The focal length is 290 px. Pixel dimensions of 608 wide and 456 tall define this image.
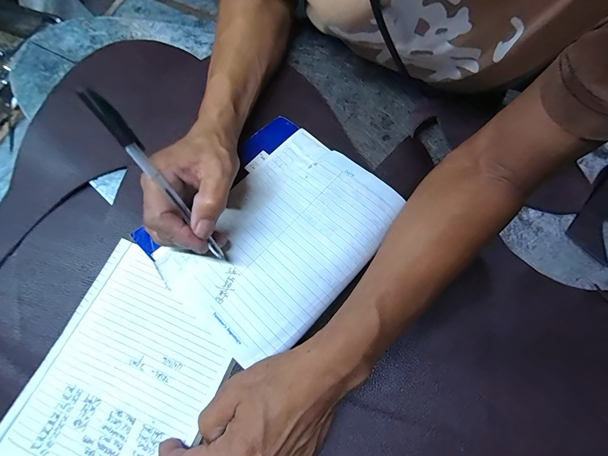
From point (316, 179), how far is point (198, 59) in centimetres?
24.5

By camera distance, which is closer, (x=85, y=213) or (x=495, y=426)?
(x=495, y=426)

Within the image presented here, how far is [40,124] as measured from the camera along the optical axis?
1.075ft

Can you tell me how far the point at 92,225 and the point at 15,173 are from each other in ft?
0.382

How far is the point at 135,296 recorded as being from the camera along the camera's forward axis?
268 mm

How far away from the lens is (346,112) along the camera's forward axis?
1.179ft

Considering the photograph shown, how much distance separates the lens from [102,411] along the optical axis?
0.775ft

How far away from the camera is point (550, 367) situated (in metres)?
0.253

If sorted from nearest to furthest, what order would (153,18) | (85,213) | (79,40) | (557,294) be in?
(557,294), (85,213), (79,40), (153,18)

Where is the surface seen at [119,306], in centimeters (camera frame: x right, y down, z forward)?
(-16.8, 7.1, 26.3)

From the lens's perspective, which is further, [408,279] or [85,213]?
[85,213]

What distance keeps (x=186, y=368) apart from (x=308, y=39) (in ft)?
1.361

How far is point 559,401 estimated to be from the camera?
0.237 meters

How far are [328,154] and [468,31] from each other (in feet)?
0.497

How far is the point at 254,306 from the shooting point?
10.12 inches

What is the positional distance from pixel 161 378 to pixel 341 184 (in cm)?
23.8

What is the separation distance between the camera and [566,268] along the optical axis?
0.286m

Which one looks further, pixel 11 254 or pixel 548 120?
pixel 11 254

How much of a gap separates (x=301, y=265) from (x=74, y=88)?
0.349 metres

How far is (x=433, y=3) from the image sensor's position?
20.1 centimetres

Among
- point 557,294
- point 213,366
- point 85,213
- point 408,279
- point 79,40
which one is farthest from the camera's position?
point 79,40

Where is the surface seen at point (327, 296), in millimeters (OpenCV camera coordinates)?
(20, 61, 258)

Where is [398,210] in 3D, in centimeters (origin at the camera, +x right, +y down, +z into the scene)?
(9.1, -1.7, 28.1)
